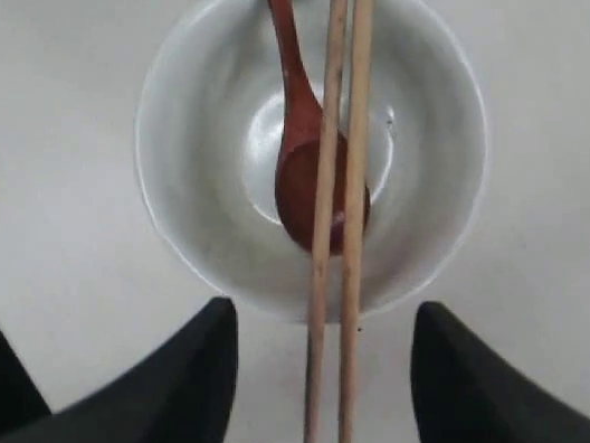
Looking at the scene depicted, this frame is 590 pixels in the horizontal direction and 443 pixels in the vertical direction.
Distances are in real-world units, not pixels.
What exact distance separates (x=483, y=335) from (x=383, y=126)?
0.105m

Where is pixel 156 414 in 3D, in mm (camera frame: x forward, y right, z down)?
(72, -18, 25)

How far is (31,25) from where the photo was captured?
10.08 inches

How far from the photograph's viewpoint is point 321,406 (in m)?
0.258

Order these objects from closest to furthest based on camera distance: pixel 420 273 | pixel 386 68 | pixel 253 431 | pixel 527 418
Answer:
pixel 527 418 < pixel 420 273 < pixel 386 68 < pixel 253 431

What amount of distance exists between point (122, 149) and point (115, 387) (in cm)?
19.2

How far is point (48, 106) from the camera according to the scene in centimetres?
25.7

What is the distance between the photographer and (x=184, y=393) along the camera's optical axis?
0.081m

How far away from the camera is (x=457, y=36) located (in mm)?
246

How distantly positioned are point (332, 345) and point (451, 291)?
6.0 centimetres

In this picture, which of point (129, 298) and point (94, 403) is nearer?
point (94, 403)

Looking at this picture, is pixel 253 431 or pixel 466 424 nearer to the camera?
pixel 466 424

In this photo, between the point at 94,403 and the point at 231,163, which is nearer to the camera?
the point at 94,403

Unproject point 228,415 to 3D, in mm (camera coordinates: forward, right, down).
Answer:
(115, -13, 39)

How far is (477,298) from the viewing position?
25.0cm

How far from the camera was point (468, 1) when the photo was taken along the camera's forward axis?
245 mm

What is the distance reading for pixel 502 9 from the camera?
0.245 metres

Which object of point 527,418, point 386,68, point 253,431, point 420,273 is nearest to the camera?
point 527,418

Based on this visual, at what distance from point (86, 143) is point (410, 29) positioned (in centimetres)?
15.4

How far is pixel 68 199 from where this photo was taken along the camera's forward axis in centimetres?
25.9

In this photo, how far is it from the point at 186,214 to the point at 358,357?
0.104m

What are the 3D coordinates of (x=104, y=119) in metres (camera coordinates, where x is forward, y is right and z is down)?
(0.256, -0.088, -0.047)

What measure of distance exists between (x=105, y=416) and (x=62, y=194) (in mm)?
209
